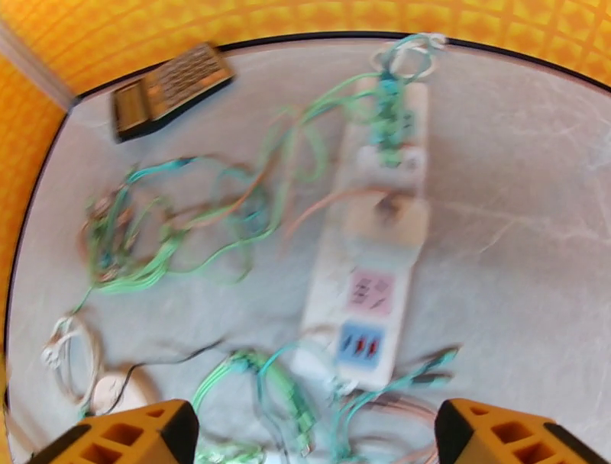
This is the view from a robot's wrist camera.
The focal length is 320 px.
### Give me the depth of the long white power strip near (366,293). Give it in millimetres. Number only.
253

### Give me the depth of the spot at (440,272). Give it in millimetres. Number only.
273

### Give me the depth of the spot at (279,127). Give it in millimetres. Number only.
349

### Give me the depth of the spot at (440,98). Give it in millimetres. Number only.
323

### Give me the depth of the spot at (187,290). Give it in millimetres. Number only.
317

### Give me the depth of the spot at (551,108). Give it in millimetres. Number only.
292

